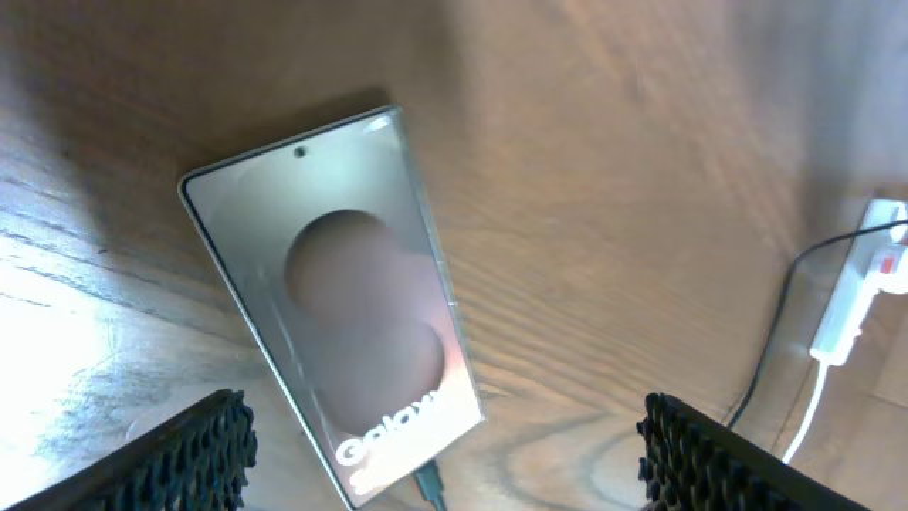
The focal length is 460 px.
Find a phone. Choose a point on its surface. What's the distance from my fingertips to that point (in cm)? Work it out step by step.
Where the fingertips would meet: at (453, 419), depth ≈ 9.5 cm
Phone: at (309, 215), depth ≈ 16.0 cm
Ahead = object depth - fingertip depth = 16.0 - 9.5 = 6.5 cm
Right of the fingertips ≈ -5.1 cm
Down from the fingertips ≈ -4.8 cm
Distance = √(ahead² + right² + down²) = √(6.5² + (-5.1)² + (-4.8)²) = 9.6 cm
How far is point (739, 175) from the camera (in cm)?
35.2
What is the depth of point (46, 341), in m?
0.14
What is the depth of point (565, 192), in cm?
24.6
